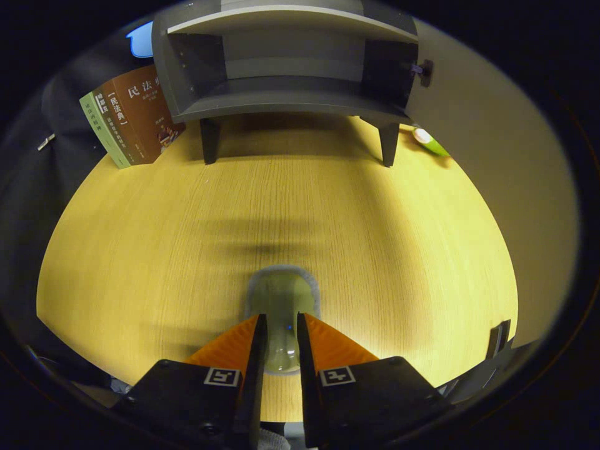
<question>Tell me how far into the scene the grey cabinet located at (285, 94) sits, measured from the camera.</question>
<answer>The grey cabinet located at (285, 94) sits about 11.4 cm away.</answer>
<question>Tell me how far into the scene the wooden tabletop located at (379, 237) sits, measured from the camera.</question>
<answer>The wooden tabletop located at (379, 237) sits about 12.4 cm away.</answer>
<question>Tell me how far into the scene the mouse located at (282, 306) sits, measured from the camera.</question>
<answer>The mouse located at (282, 306) sits about 9.8 cm away.</answer>
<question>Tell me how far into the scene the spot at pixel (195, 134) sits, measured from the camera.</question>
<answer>The spot at pixel (195, 134) sits about 17.5 cm away.</answer>
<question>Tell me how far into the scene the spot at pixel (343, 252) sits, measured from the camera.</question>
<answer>The spot at pixel (343, 252) sits about 11.8 cm away.</answer>
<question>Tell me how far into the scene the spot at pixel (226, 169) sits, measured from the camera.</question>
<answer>The spot at pixel (226, 169) sits about 14.6 cm away.</answer>
